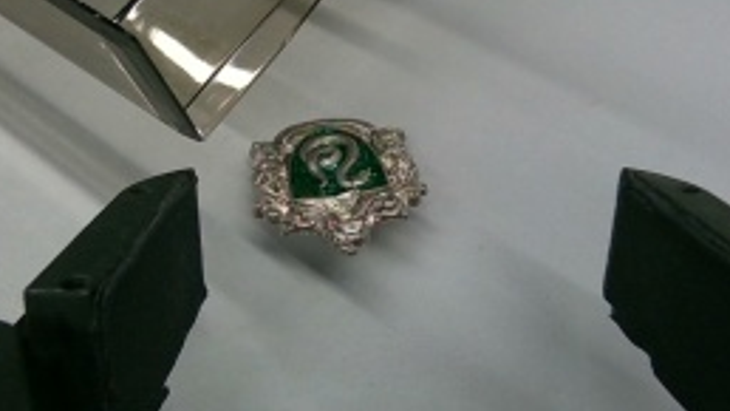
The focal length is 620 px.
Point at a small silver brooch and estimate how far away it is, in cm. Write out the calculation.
Pixel: (338, 185)
Endpoints: (259, 194), (417, 178)
Size in pixels = √((417 - 259)² + (194 - 178)²) = 159 px
True size ≈ 3.1 cm
Distance = focal length · true size / size in pixels = 620 · 3.1 / 159 = 12.1 cm
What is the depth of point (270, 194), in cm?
12.0
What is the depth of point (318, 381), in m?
0.110
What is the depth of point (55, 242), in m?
0.124
